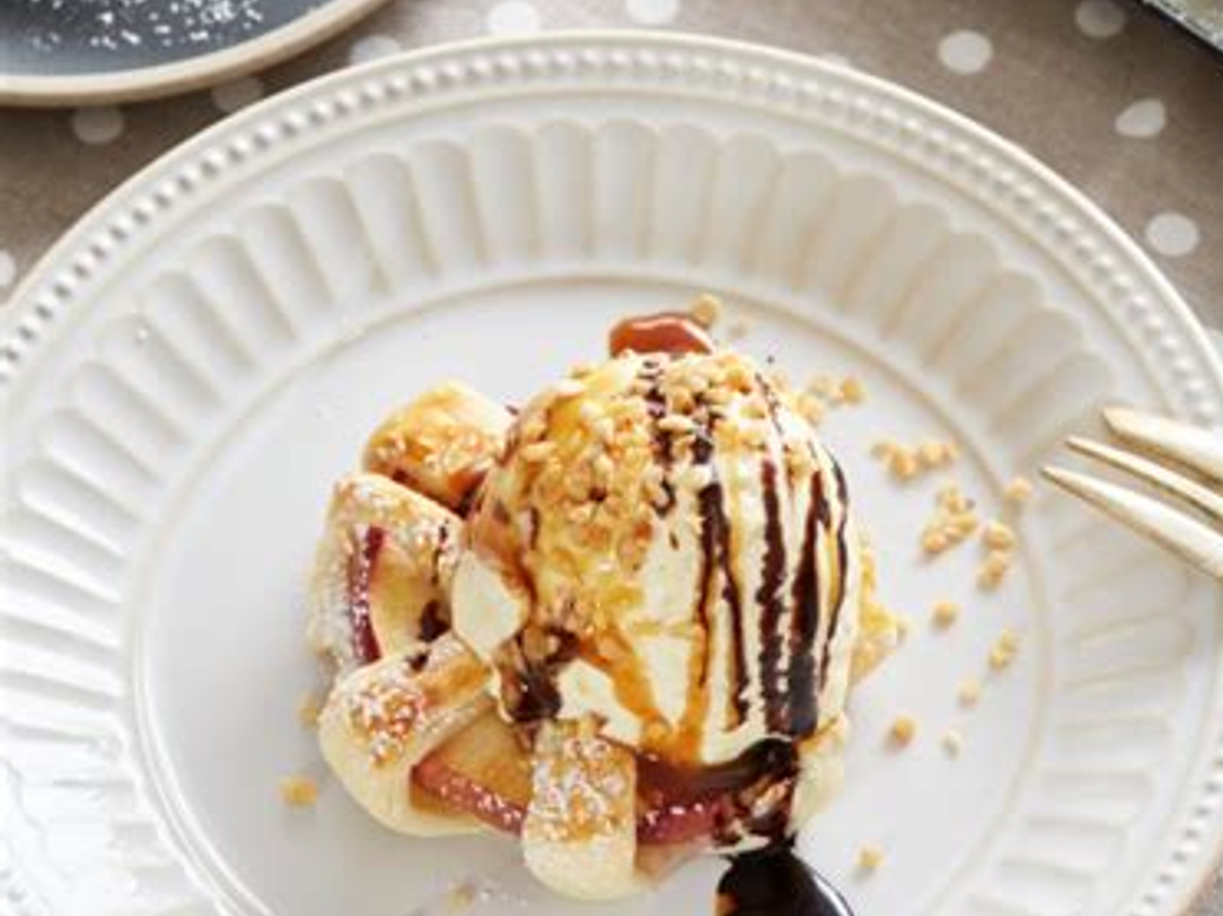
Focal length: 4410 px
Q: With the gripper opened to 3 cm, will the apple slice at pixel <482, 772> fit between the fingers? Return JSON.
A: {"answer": true}
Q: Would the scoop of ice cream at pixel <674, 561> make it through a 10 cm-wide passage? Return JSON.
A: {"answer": true}
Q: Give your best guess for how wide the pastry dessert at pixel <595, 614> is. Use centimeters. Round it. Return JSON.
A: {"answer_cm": 9}
